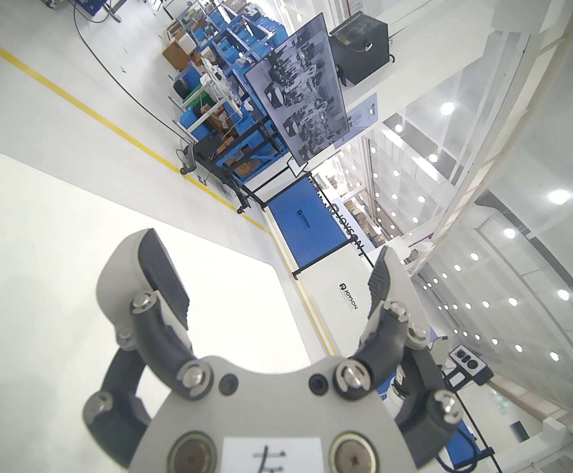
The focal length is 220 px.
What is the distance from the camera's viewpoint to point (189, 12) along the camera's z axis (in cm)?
507.0

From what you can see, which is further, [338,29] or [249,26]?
[249,26]

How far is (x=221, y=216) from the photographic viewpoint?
237.0 cm

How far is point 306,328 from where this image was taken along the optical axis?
2.856m

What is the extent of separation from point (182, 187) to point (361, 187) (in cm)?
766.8

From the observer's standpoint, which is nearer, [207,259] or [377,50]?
[207,259]

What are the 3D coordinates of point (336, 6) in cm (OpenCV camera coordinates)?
(199.0, -783.4, 671.9)

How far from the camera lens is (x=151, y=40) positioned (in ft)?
12.180

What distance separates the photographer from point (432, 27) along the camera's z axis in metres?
2.690

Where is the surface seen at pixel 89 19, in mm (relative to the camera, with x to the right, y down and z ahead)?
(-2132, -2441, 2074)

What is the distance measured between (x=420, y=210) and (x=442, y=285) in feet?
10.255

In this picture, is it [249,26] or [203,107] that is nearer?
[203,107]

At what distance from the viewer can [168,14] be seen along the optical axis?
18.326ft

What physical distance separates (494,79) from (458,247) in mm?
5404

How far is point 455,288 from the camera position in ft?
25.658

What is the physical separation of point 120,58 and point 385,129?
783.2 cm

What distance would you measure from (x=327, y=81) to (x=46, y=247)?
2.546 metres

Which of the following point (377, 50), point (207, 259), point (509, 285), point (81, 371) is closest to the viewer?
point (81, 371)

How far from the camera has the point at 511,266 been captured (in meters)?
5.850

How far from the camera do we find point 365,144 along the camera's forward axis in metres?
7.838

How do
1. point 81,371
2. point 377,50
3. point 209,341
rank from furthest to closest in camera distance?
1. point 377,50
2. point 209,341
3. point 81,371

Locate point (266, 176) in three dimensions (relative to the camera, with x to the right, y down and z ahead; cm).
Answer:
(-19.9, -97.3, 349.5)

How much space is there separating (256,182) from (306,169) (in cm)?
93.2
